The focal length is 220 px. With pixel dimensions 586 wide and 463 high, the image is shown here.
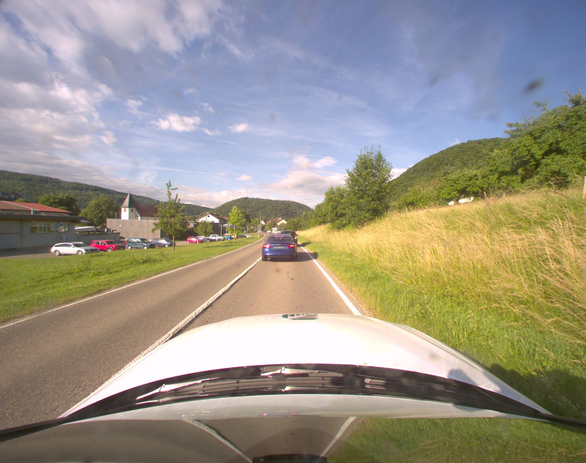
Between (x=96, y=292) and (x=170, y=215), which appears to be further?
(x=170, y=215)

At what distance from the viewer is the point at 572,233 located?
509cm

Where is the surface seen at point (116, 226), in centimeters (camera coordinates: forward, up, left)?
(5584, 101, 4587)

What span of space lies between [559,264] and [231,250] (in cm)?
1820

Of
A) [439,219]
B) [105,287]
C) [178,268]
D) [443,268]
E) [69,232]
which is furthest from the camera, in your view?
[69,232]

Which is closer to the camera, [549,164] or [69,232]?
[549,164]

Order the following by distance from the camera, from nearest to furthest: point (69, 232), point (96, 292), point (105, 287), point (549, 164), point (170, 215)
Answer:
point (96, 292), point (105, 287), point (549, 164), point (170, 215), point (69, 232)

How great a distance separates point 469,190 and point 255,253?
32675 mm

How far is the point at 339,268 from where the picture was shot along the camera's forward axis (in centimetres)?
829

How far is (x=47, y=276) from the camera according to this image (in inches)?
387

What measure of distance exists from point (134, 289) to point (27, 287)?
6.04 metres

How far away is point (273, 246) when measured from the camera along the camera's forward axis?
34.5ft

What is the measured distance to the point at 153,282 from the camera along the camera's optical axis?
666 centimetres

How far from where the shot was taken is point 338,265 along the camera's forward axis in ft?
28.1

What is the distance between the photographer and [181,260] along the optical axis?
11948 mm

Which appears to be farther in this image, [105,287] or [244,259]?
[244,259]

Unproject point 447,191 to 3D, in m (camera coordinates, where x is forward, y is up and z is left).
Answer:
(28.32, 4.90, -19.36)

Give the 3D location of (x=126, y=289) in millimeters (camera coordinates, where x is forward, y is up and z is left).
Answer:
(5881, -1567, 4583)

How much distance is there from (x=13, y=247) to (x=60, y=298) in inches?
1659

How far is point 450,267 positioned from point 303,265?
597 cm

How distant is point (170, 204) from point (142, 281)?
17791 mm

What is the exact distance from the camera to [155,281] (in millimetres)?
6778

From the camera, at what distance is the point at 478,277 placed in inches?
166
